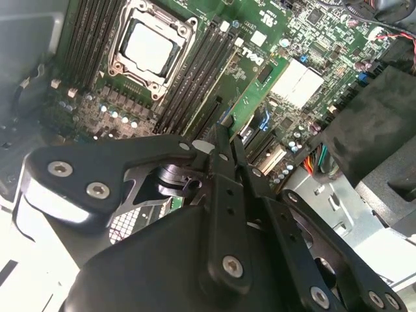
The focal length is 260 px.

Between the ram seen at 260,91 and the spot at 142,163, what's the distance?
9.1 centimeters
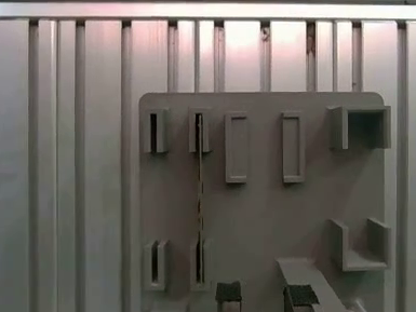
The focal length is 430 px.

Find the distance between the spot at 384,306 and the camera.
36.1 centimeters
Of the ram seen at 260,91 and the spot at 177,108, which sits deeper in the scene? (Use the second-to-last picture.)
the spot at 177,108
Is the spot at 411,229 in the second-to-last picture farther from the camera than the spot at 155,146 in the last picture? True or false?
false
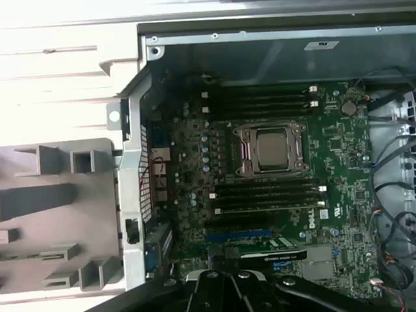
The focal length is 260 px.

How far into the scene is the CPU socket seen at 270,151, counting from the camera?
35.2 centimeters
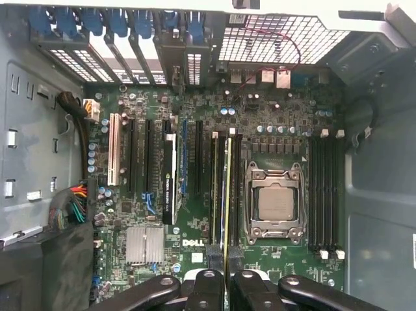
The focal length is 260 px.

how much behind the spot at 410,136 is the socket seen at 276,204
8.4 centimeters
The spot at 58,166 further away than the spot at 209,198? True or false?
false
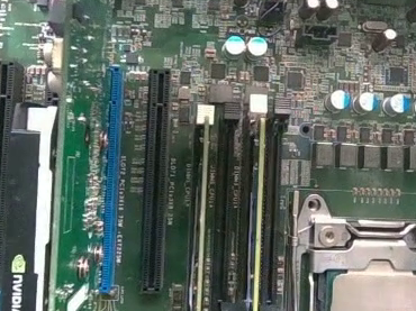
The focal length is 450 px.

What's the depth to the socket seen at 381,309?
18.3 centimeters
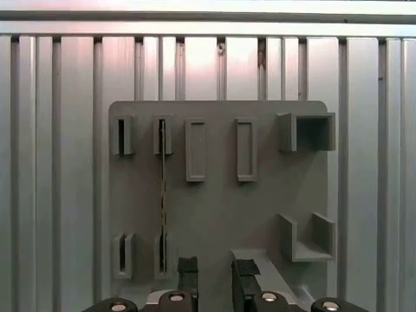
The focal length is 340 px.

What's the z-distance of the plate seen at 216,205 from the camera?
32.8 centimeters
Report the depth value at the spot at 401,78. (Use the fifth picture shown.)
19.4 centimeters
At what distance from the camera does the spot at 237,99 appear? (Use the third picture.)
36.0 centimeters
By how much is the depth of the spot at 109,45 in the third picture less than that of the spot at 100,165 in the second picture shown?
16.6 centimeters
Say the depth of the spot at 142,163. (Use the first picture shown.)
9.6 centimeters
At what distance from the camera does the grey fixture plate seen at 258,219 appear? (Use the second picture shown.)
36.2 centimeters
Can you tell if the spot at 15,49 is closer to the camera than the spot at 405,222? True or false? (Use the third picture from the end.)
true
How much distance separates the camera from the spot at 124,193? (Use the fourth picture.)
31.5 centimeters
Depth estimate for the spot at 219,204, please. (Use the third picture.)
35.0 centimeters
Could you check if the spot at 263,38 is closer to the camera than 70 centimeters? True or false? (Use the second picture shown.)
true
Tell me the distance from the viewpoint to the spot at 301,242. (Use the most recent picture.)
32.7 centimeters
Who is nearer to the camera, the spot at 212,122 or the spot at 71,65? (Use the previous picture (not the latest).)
the spot at 71,65
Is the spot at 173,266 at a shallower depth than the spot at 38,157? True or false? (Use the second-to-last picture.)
false
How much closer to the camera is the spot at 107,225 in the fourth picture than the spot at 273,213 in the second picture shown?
4.9 centimeters
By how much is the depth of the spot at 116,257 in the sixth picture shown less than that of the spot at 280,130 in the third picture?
5.3 centimeters
